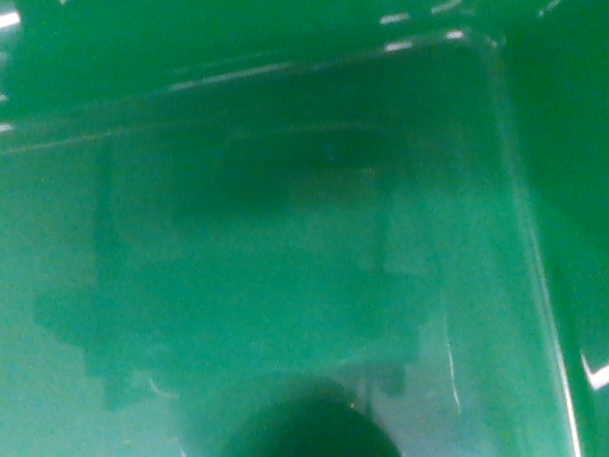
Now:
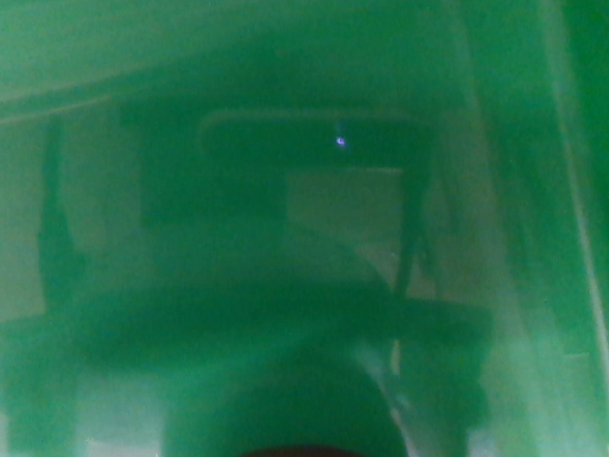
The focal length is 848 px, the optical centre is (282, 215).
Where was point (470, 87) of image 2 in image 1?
[448, 189]
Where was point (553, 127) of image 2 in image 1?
[514, 219]
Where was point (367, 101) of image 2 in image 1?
[369, 201]
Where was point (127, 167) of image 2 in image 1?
[185, 256]
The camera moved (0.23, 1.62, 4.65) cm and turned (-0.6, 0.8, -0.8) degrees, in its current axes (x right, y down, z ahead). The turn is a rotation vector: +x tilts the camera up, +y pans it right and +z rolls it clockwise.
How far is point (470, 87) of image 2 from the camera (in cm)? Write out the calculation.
Match in image 1: (448, 189)
Lens distortion: small
Corrected for the turn = (448, 189) rotated by (0.6, -0.8, 0.8) degrees = (436, 182)
Disparity in y = 182 - 87 = 95 px
Pixels from centre = 182 - 215 = -33 px
Depth = (focal length * move down - pixels from centre * move ahead) / disparity = (848 * 1.62 - (-33) * 4.65) / 95 = (1373.76 - (-153.45)) / 95 = 1527.21 / 95 = 16.1 cm
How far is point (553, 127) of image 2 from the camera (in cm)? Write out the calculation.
Match in image 1: (514, 219)
Lens distortion: small
Corrected for the turn = (514, 219) rotated by (0.6, -0.8, 0.8) degrees = (501, 213)
Disparity in y = 213 - 127 = 86 px
Pixels from centre = 213 - 215 = -2 px
Depth = (focal length * move down - pixels from centre * move ahead) / disparity = (848 * 1.62 - (-2) * 4.65) / 86 = (1373.76 - (-9.3)) / 86 = 1383.06 / 86 = 16.1 cm
